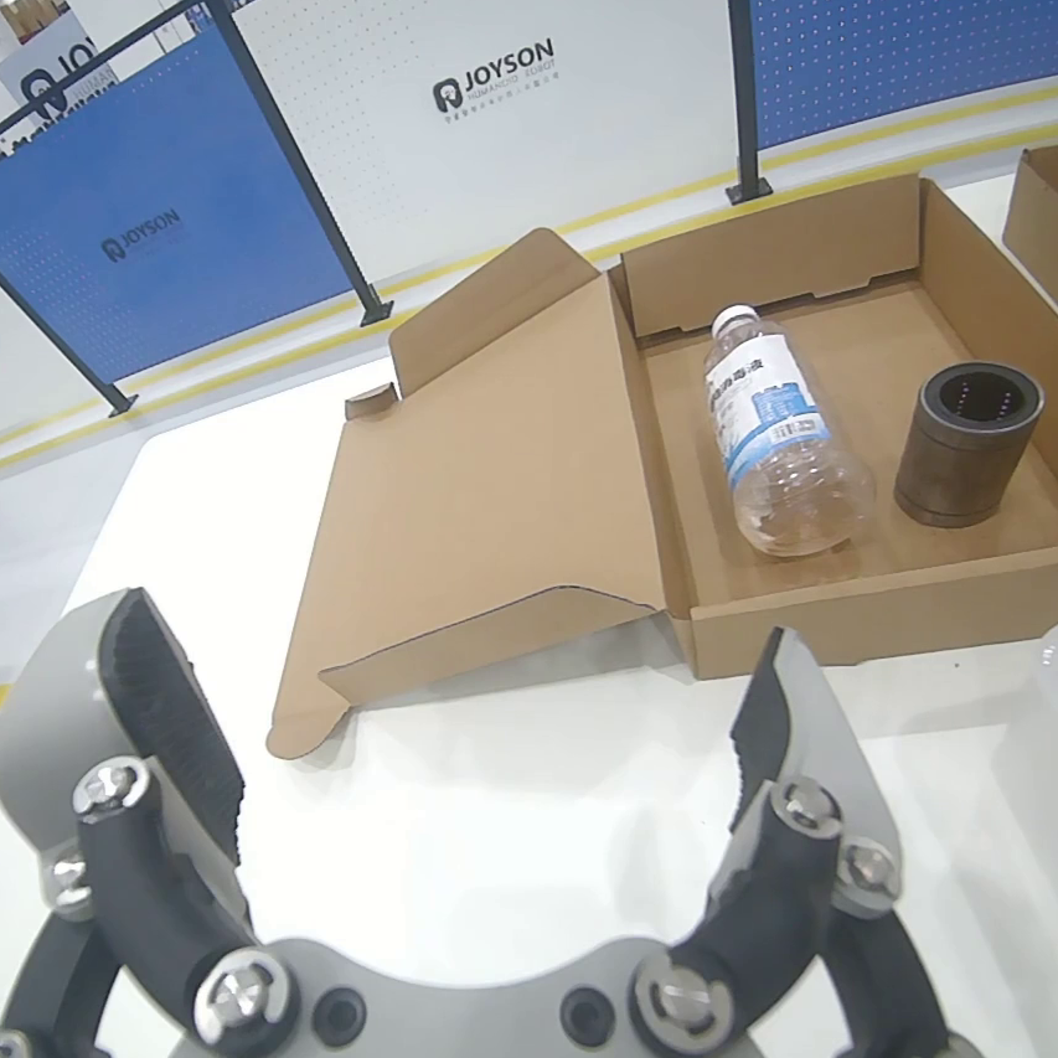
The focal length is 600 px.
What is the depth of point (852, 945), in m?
0.076
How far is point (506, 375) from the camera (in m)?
0.454
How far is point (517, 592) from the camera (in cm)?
32.8
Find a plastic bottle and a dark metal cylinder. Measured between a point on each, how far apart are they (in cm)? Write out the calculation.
Plastic bottle: pixel (803, 491), depth: about 29.2 cm
Dark metal cylinder: pixel (963, 478), depth: about 27.9 cm
Gap in the image plane: about 7.5 cm
Depth gap = 29.2 - 27.9 = 1.3 cm
Straight-line distance = sqrt(gap in the image plane^2 + depth gap^2) = sqrt(7.5^2 + 1.3^2) = 7.6 cm
